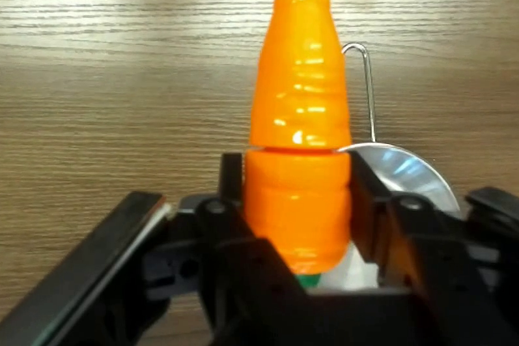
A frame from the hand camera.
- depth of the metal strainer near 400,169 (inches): 13.5
